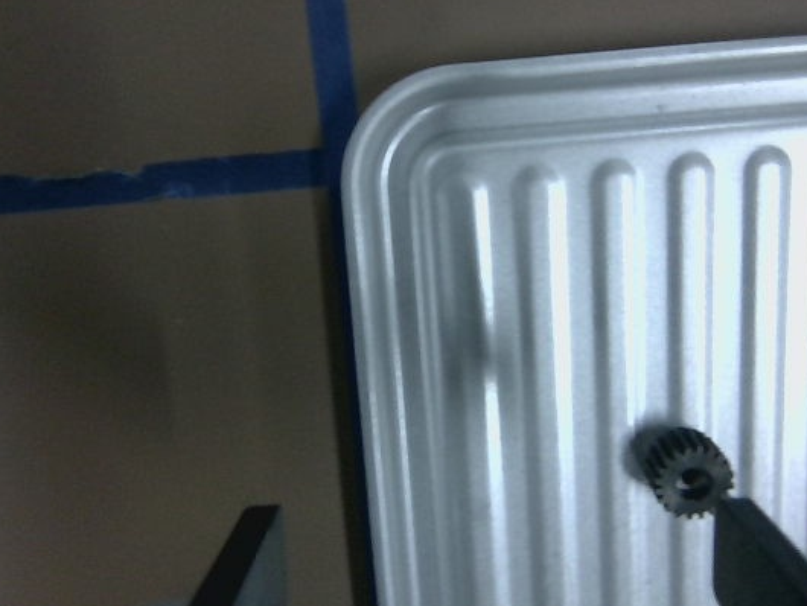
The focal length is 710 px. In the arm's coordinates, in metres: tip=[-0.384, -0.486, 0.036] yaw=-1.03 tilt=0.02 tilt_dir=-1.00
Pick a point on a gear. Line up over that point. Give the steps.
Gear: pixel (687, 469)
Where the gripper would land: (481, 456)
Error right in the picture ≈ 0.055 m
Error up in the picture ≈ -0.002 m
Picture right, in the arm's axes = (cos(yaw), sin(yaw)) = (cos(-1.03), sin(-1.03)) = (0.515, -0.857)
Picture up, in the arm's axes = (-sin(yaw), cos(yaw)) = (0.857, 0.515)
Move = error right × picture right + error up × picture up = 0.055 × (0.515, -0.857) + (-0.002) × (0.857, 0.515) = (0.027, -0.048) m
New position = tip + move = (-0.384, -0.486) + (0.027, -0.048) = (-0.357, -0.534) m
Length of the move = √(0.027² + (-0.048)²) = 0.055 m
Lined up before moving (within 0.02 m)? 0.055 ≥ 0.02, so no
